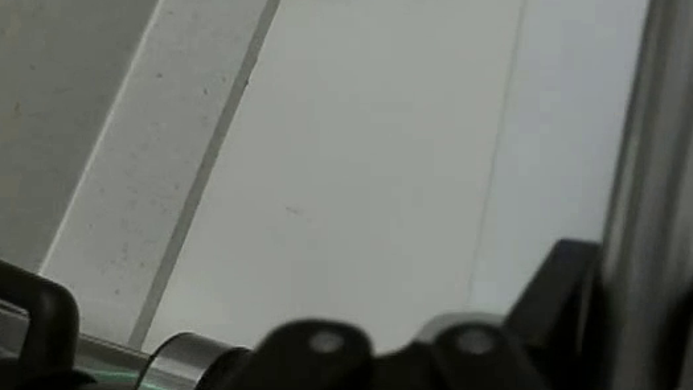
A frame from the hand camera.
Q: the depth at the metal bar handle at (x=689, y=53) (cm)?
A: 15.4
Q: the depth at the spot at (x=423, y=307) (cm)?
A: 76.2
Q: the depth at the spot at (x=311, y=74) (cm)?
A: 87.2
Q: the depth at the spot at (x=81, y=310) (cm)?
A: 84.4
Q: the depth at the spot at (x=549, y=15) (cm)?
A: 20.0
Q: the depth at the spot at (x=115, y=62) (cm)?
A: 88.9
